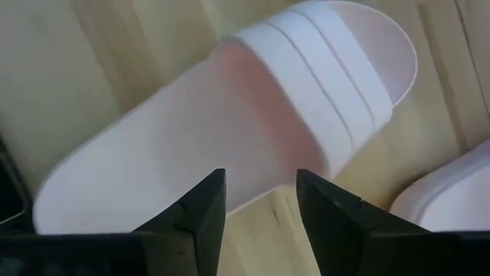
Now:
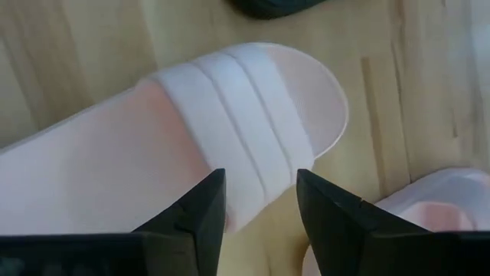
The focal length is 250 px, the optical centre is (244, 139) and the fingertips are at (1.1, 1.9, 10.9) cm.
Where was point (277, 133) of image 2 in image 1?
[355, 83]
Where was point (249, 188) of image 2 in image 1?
[337, 137]
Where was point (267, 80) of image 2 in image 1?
[337, 31]
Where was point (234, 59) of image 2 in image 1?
[303, 16]
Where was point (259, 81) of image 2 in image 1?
[331, 33]
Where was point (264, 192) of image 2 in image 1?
[351, 140]
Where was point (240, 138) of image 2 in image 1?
[322, 90]
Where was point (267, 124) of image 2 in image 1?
[345, 75]
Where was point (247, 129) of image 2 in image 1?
[328, 81]
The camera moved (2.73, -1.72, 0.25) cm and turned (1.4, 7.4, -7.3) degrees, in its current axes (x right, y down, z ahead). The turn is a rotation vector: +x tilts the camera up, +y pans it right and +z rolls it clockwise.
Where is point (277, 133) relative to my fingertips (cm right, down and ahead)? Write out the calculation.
Match in image 1: (355, 83)
Lens distortion: small
Without the rotation = (355, 83) rotated by (-1.4, -7.4, 7.3) degrees = (323, 104)
Shift in x = 323 - 277 = 46 px
Pixels from centre = 323 - 244 = 79 px
Depth = (focal length · move right - pixels from centre · move ahead) / shift = (250 · 2.73 - 79 · 0.25) / 46 = (682.5 - 19.75) / 46 = 662.75 / 46 = 14.4 cm
Right of the camera = (x - centre x) · depth / focal length = (277 - 244) · 14.4 / 250 = 1.9 cm
Down from the camera = (y - centre y) · depth / focal length = (133 - 139) · 14.4 / 250 = -0.3 cm
From the fingertips = (right, down, depth) - fingertips = (1.9, -0.3, 14.4) - (1.1, 1.9, 10.9) = (0.8, -2.2, 3.5) cm
Is that point where the fingertips would close? no
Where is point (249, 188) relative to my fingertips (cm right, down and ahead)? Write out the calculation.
Match in image 1: (337, 137)
Lens distortion: small
Without the rotation = (337, 137) rotated by (-1.4, -7.4, 7.3) degrees = (301, 152)
Shift in x = 301 - 249 = 52 px
Pixels from centre = 301 - 244 = 57 px
Depth = (focal length · move right - pixels from centre · move ahead) / shift = (250 · 2.73 - 57 · 0.25) / 52 = (682.5 - 14.25) / 52 = 668.25 / 52 = 12.9 cm
Right of the camera = (x - centre x) · depth / focal length = (249 - 244) · 12.9 / 250 = 0.3 cm
Down from the camera = (y - centre y) · depth / focal length = (188 - 139) · 12.9 / 250 = 2.5 cm
From the fingertips = (right, down, depth) - fingertips = (0.3, 2.5, 12.9) - (1.1, 1.9, 10.9) = (-0.8, 0.6, 2.0) cm
Is that point where the fingertips would close? no
